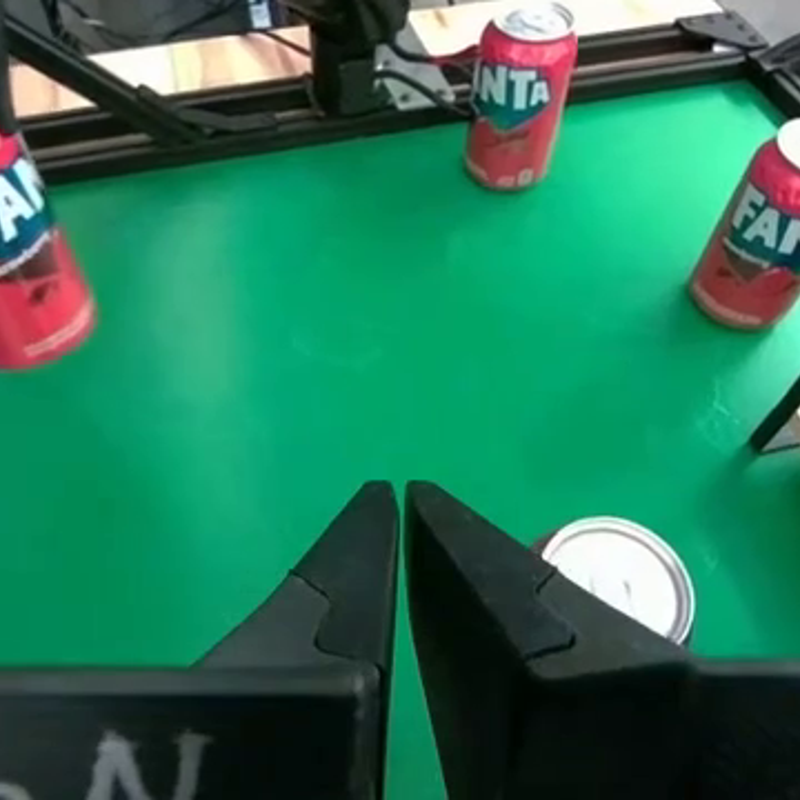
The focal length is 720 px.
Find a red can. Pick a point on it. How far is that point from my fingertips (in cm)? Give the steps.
Where the fingertips would meet: pixel (413, 519), depth ≈ 10.9 cm
Red can: pixel (527, 41), depth ≈ 46.0 cm
Ahead = object depth - fingertip depth = 46.0 - 10.9 = 35.1 cm
Right of the fingertips ≈ 10.8 cm
Down from the fingertips ≈ -24.7 cm
Straight-line distance = sqrt(ahead^2 + right^2 + down^2) = sqrt(35.1^2 + 10.8^2 + (-24.7)^2) = 44.3 cm
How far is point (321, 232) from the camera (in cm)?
53.5
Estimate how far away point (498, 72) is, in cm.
47.6
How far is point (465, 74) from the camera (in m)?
0.596
